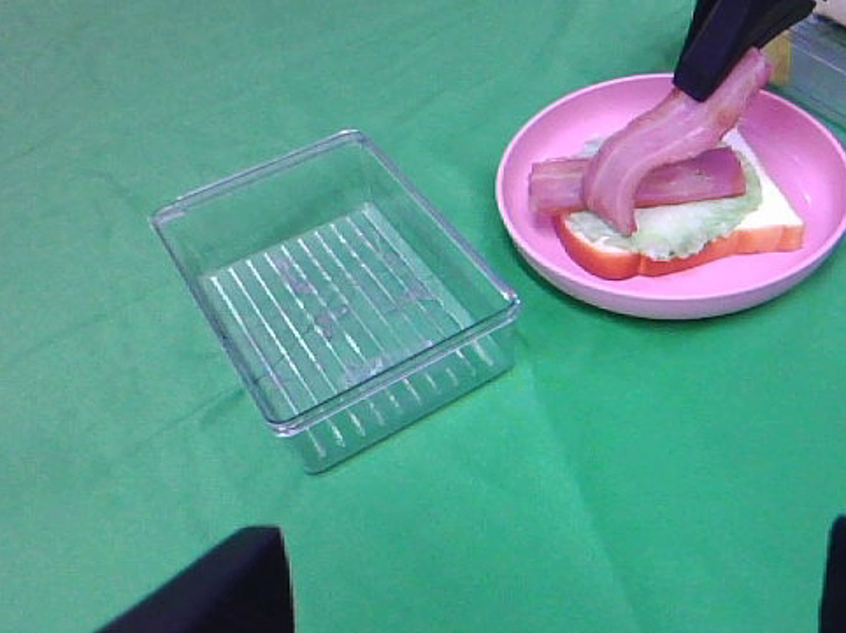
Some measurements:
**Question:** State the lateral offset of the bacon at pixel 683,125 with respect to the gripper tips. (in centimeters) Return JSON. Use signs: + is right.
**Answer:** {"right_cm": 7.5}

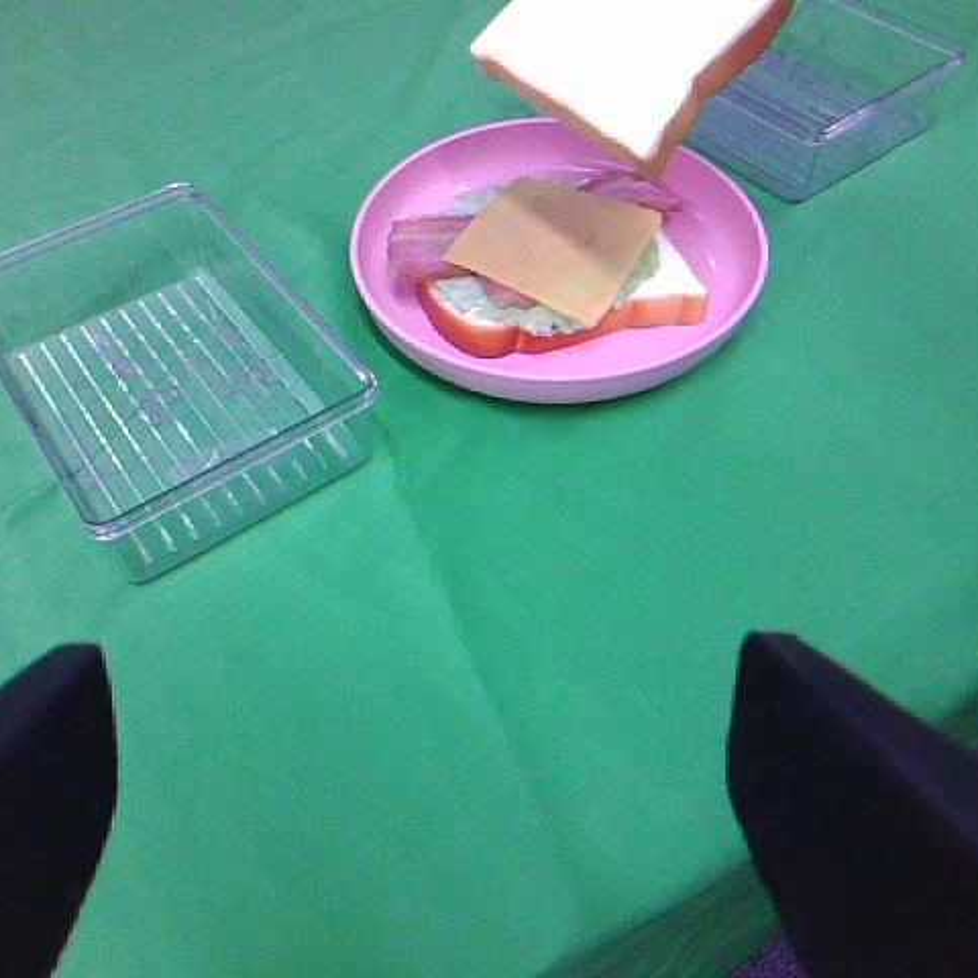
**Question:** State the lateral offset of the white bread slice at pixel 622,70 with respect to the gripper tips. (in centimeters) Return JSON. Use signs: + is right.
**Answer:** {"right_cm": 8.8}

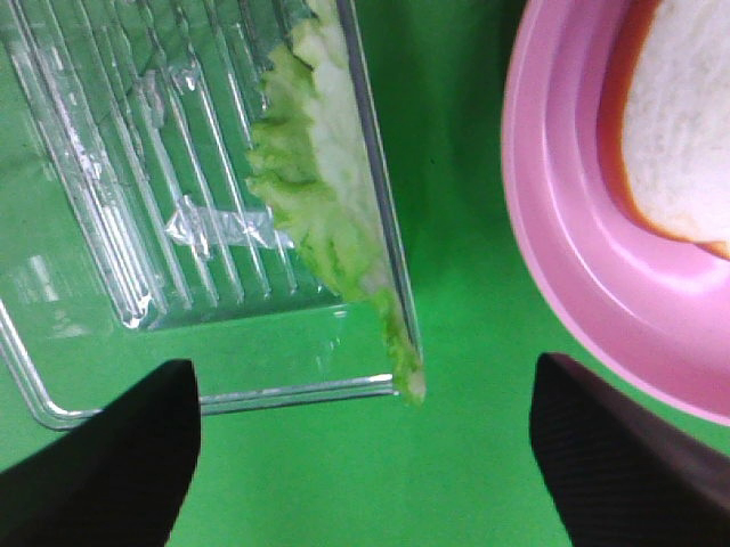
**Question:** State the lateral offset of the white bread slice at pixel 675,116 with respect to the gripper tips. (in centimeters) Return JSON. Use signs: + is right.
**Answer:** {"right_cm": 8.9}

